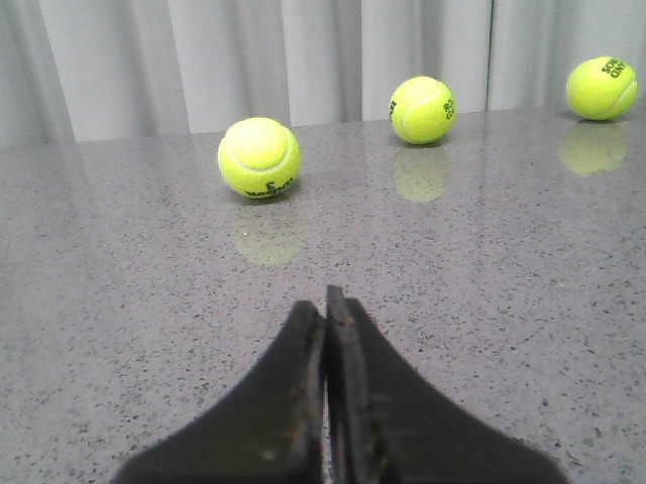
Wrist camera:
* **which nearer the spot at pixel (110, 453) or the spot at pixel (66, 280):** spot at pixel (110, 453)
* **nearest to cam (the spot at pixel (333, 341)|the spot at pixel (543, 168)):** spot at pixel (333, 341)
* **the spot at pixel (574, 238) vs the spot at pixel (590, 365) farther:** spot at pixel (574, 238)
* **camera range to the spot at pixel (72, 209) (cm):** 44.0
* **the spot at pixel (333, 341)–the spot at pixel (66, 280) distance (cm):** 27.4
